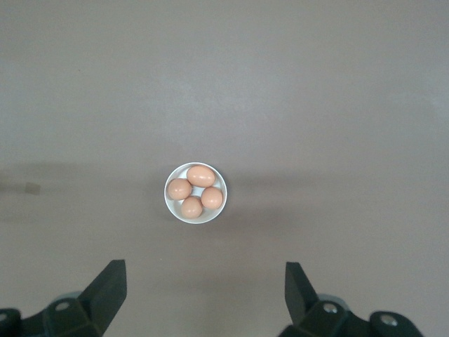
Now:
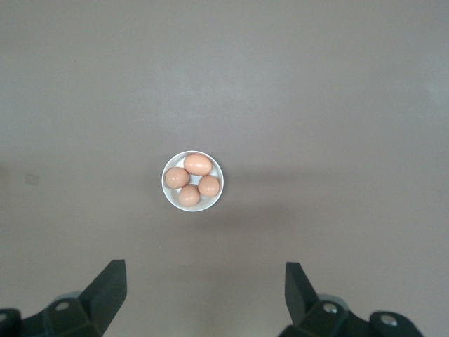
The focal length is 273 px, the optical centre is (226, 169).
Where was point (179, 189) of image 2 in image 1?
[181, 201]
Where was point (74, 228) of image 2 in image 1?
[74, 238]
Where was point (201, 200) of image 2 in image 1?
[204, 212]
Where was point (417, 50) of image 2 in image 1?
[422, 64]
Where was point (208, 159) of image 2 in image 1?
[212, 170]
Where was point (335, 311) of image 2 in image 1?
on the gripper
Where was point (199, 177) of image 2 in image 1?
[202, 189]
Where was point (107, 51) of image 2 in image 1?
[112, 61]
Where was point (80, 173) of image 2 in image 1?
[81, 182]
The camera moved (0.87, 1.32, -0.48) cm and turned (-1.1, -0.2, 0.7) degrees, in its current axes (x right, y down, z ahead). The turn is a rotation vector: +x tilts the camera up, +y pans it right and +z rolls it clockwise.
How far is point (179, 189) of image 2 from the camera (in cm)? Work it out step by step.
Match in image 1: (181, 201)
Lens distortion: small
Corrected for the turn = (181, 201) rotated by (1.1, 0.2, -0.7) degrees = (182, 196)
Shift in y = 196 - 189 = 7 px, too small to triangulate
Depth ≈ 54.6 cm
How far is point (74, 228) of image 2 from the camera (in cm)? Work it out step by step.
Match in image 1: (74, 238)
Lens distortion: small
Corrected for the turn = (74, 238) rotated by (1.1, 0.2, -0.7) degrees = (77, 234)
Shift in y = 234 - 228 = 6 px, too small to triangulate
Depth ≈ 58.4 cm
